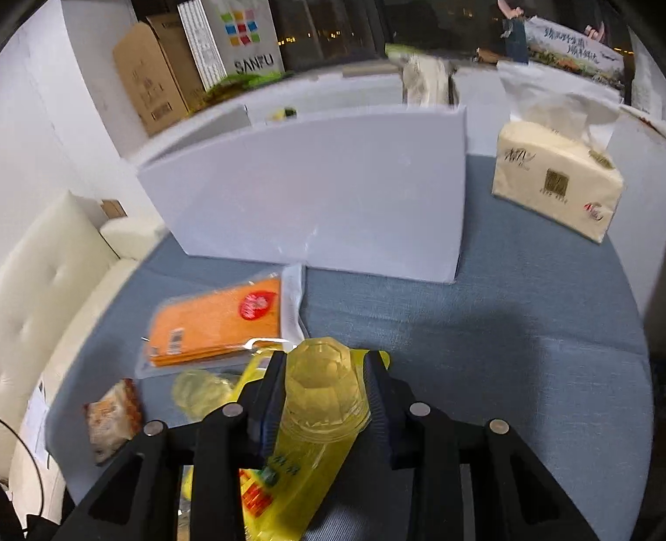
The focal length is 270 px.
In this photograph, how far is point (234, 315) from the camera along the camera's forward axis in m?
0.18

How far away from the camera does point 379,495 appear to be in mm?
96

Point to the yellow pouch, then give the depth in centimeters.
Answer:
(276,491), 8.6 centimeters

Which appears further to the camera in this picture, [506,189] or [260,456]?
[506,189]

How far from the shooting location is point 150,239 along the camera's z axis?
71.5cm

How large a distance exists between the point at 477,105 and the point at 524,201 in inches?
6.57

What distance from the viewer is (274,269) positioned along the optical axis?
0.751ft

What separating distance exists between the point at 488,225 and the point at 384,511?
231 millimetres

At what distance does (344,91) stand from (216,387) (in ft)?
1.08

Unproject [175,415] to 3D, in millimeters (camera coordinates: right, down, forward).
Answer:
(-112, 101, 146)

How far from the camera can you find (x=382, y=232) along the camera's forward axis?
16.6 cm

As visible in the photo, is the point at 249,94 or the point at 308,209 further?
the point at 249,94

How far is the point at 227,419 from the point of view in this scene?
6.7cm

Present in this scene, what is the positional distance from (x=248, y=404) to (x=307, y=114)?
1.127ft

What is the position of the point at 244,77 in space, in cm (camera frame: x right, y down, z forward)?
(-21.2, -48.9, 51.6)

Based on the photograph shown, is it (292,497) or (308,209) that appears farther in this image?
(308,209)

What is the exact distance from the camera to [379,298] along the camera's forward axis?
183 millimetres

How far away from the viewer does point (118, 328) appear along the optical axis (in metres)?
0.23

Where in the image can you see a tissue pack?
[556,176]
